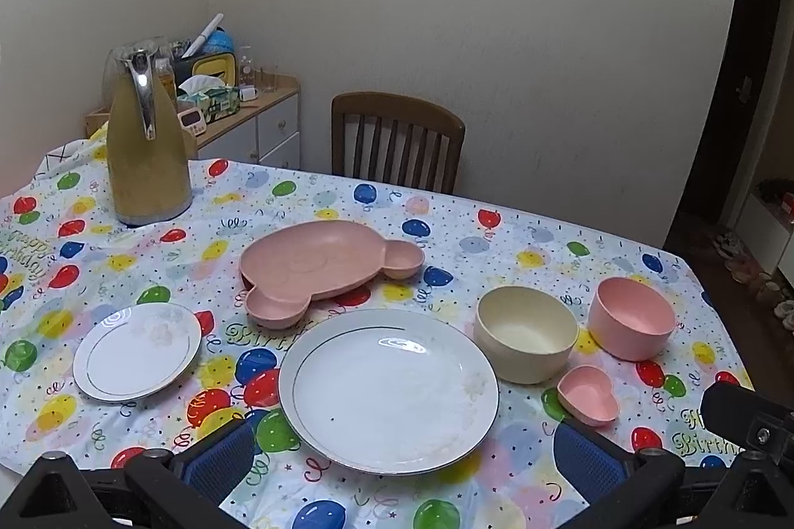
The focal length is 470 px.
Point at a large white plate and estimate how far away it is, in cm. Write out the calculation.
Pixel: (388, 388)
Edges: (278, 380), (498, 404)
Size in the image = sqrt((498 - 278)^2 + (404 - 380)^2) = 221 px
Real size: about 19.8 cm
Depth = focal length * real size / size in the image = 470 * 19.8 / 221 = 42.1 cm
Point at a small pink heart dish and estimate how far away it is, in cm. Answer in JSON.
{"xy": [588, 394], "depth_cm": 46.4}
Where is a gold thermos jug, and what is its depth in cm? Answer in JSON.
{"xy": [148, 145], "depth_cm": 58.6}
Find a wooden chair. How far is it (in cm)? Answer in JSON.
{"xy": [397, 142], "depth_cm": 138.3}
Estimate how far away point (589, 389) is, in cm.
47.0
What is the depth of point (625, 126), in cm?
121.6
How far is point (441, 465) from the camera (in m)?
0.352
